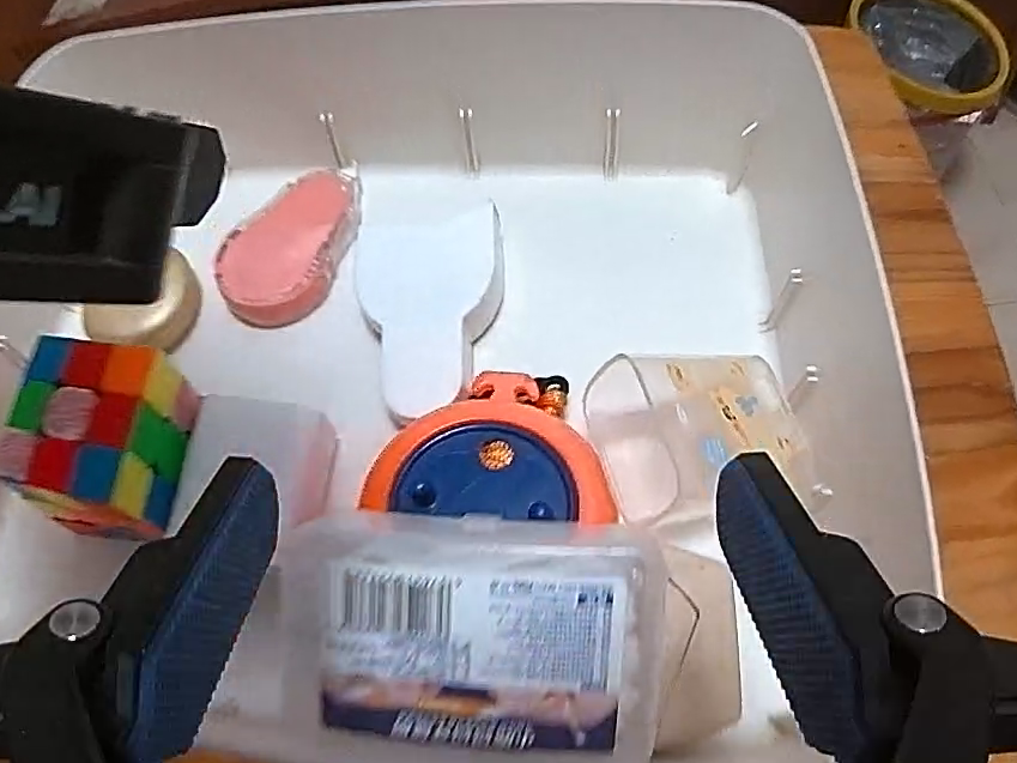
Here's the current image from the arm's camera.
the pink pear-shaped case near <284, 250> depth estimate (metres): 0.282
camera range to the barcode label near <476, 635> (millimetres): 148
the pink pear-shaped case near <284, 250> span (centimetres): 6.9
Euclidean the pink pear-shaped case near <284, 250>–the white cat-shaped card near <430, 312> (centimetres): 6.9
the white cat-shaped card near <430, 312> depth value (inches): 10.1
